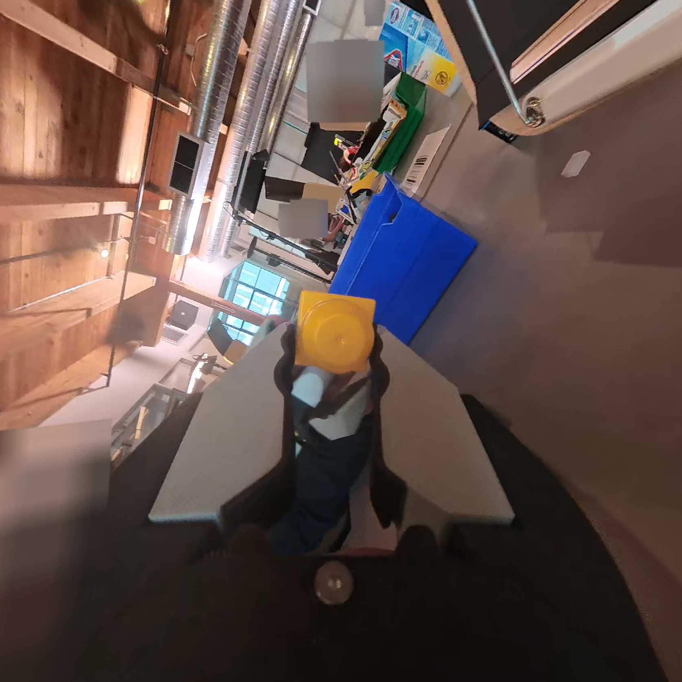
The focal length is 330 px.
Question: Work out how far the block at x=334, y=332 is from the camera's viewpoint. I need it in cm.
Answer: 11.8 cm.

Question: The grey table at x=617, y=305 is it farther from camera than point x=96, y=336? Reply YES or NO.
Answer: NO.

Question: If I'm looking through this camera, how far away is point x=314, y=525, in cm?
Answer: 42.1 cm.

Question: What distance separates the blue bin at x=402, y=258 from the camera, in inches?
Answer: 13.9 in.

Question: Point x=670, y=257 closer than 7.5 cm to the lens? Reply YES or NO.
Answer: NO.

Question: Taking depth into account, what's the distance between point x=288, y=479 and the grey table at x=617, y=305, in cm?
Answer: 19.5 cm.

